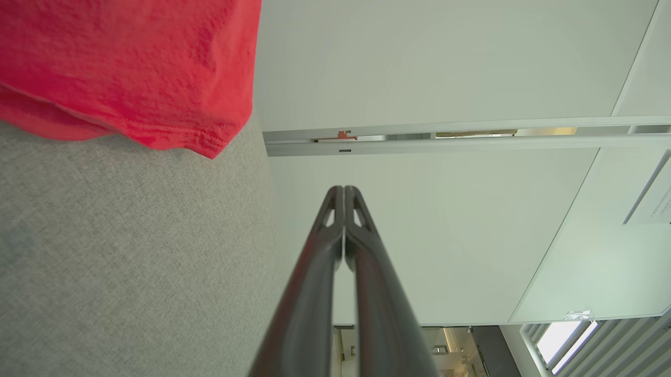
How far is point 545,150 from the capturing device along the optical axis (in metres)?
0.725

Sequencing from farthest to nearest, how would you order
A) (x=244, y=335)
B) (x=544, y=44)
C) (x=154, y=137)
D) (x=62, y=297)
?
(x=544, y=44)
(x=244, y=335)
(x=154, y=137)
(x=62, y=297)

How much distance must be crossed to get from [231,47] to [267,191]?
0.259 m

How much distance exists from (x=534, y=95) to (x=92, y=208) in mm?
859

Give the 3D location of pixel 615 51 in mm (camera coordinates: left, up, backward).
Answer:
(-676, 309, -574)

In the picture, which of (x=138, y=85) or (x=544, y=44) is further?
(x=544, y=44)

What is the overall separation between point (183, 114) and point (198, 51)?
0.042 m

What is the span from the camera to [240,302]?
300 millimetres

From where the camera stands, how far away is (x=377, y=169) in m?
0.775

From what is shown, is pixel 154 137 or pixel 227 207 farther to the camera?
pixel 227 207

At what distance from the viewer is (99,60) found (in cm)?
11.6

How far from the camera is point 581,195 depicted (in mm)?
818

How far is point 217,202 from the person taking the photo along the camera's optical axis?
260 millimetres

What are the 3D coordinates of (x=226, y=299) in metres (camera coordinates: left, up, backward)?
(0.116, -0.128, -0.268)

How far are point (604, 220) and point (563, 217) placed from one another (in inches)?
7.64

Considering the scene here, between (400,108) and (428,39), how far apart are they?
0.569ft

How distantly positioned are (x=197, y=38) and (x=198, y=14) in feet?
0.047

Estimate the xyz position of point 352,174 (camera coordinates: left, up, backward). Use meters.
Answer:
(-0.051, 0.015, -0.786)

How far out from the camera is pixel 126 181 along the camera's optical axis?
159 millimetres

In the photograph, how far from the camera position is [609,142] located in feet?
2.306

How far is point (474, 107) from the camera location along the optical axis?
674mm

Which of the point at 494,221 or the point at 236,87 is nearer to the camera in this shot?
the point at 236,87

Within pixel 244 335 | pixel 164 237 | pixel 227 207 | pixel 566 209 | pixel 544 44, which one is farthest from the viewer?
pixel 566 209
